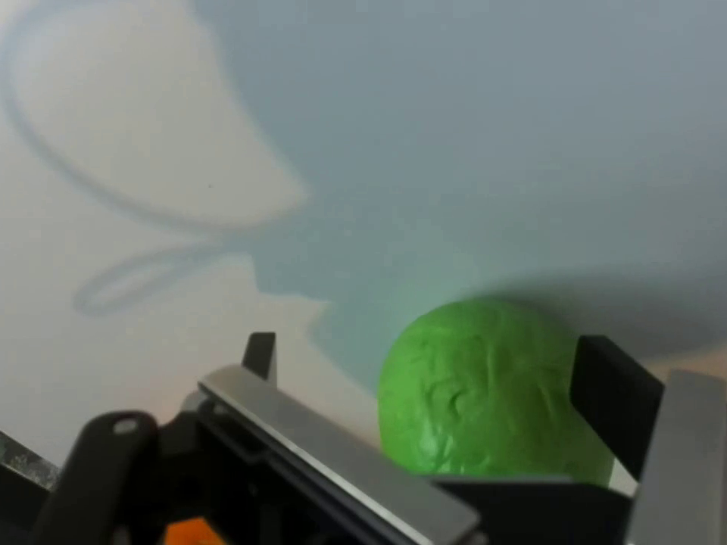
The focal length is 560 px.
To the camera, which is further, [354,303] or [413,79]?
[354,303]

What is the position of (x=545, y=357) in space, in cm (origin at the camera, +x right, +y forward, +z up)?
(5.4, 17.1, -2.5)

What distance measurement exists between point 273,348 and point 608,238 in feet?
0.38

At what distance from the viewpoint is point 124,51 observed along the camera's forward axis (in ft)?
0.56

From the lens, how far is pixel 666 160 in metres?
0.17

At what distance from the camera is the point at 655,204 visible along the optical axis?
17.8 cm

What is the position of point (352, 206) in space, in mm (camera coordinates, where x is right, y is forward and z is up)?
(-4, 196, 23)

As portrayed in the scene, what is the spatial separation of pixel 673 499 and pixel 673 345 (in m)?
0.15

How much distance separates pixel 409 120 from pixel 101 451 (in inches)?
4.99

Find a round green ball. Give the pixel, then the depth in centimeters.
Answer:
(486, 378), 16.1 centimeters

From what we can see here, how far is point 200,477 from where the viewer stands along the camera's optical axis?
0.11 metres

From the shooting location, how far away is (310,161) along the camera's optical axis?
0.19m

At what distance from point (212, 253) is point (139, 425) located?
4.96 inches

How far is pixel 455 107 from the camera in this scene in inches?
6.62

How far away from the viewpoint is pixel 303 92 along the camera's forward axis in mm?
172

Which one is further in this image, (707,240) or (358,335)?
(358,335)

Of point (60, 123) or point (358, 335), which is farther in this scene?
point (358, 335)

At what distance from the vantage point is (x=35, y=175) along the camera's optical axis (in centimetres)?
20.7
